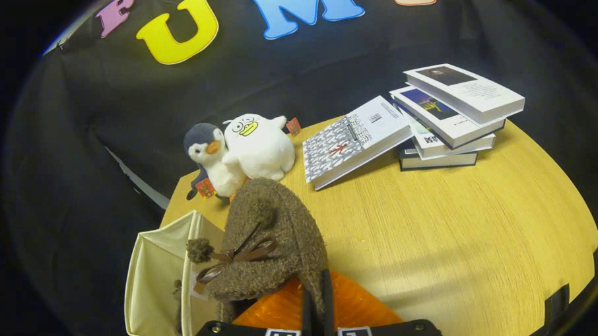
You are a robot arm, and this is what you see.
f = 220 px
Depth-wise, of pixel (408, 103) and pixel (195, 43), the nearer is pixel (408, 103).
Depth-wise, of pixel (265, 100) and the white plush at (259, 143), the nearer is the white plush at (259, 143).
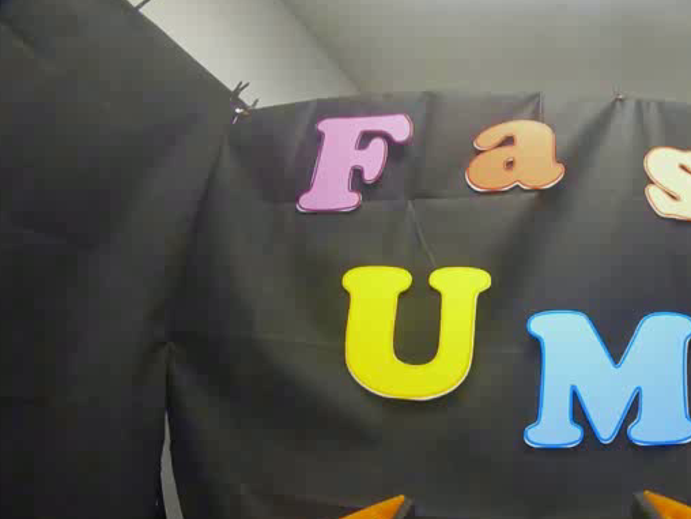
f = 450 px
Depth-wise, of pixel (671, 87) and pixel (336, 416), the nearer is pixel (336, 416).
Depth-wise, of pixel (517, 23) and pixel (195, 318), the nearer is pixel (195, 318).
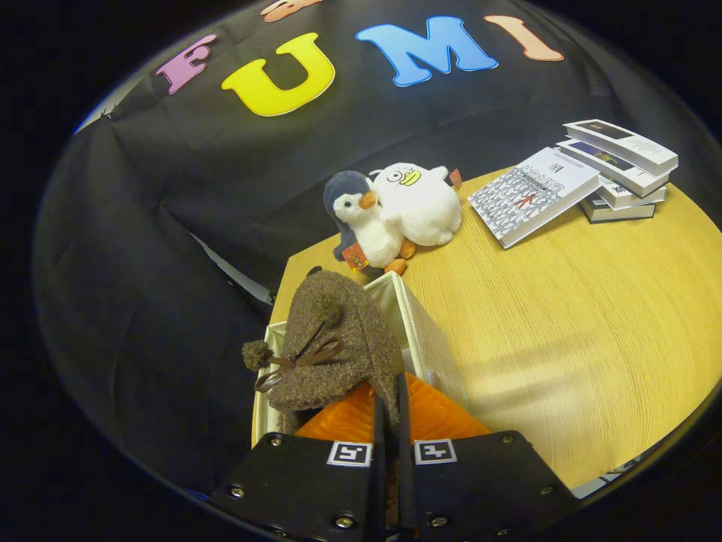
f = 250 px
Depth-wise, of the grey penguin at (362, 218) and the round wooden table at (580, 324), the nearer is the round wooden table.
Depth-wise, of the brown fuzzy shoe at (335, 342) and the white duck at (422, 203), the nearer is the brown fuzzy shoe.
